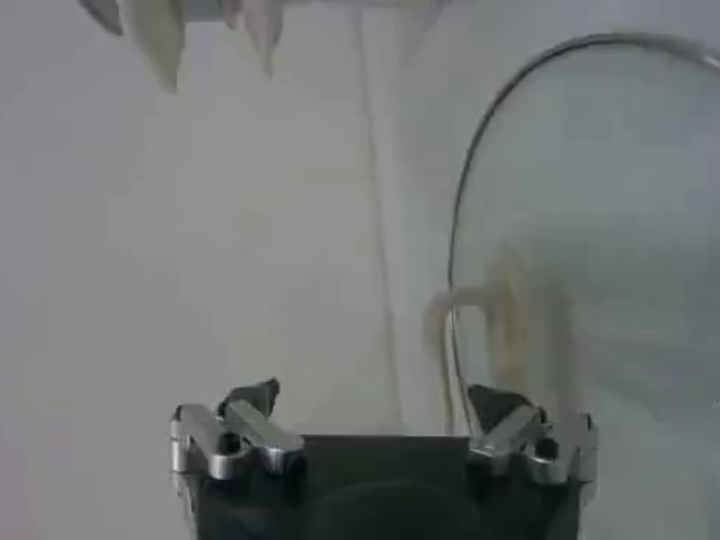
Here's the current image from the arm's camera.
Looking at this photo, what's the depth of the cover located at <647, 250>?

About 19 cm.

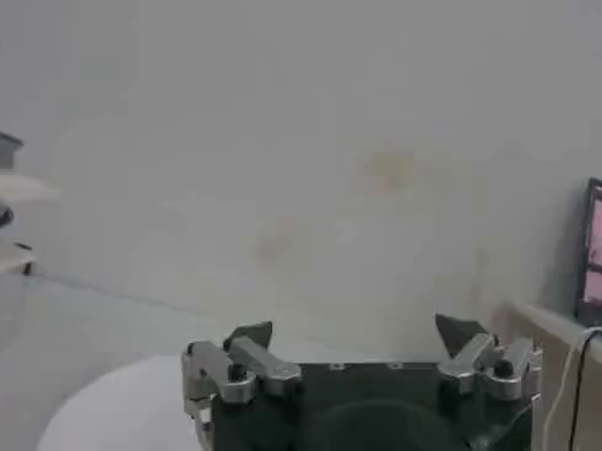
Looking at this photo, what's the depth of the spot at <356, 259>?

About 69 cm.

